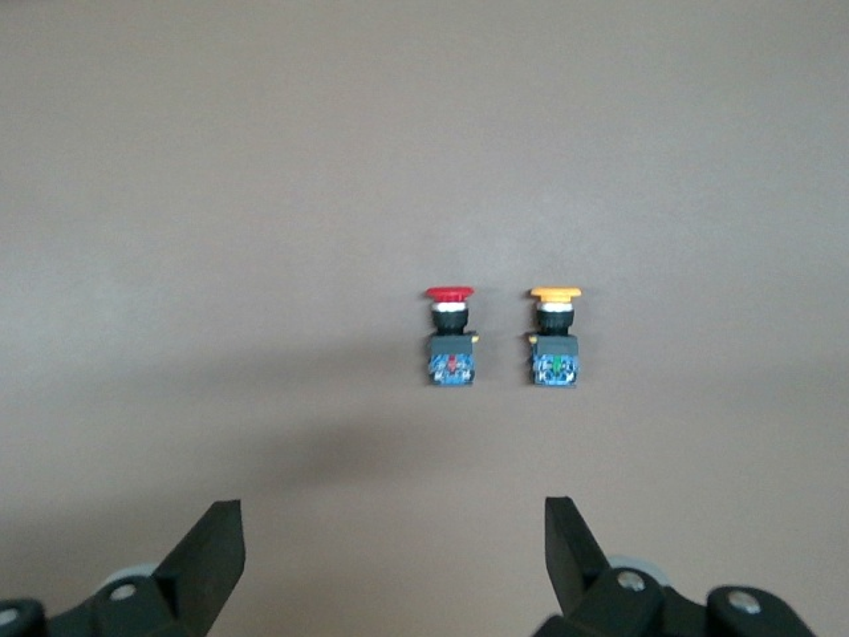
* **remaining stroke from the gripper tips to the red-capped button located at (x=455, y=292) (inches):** 10
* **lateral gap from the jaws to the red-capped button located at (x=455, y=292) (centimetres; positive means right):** 3
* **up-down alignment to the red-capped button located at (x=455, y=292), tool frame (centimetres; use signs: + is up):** 5
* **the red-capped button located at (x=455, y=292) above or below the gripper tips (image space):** above
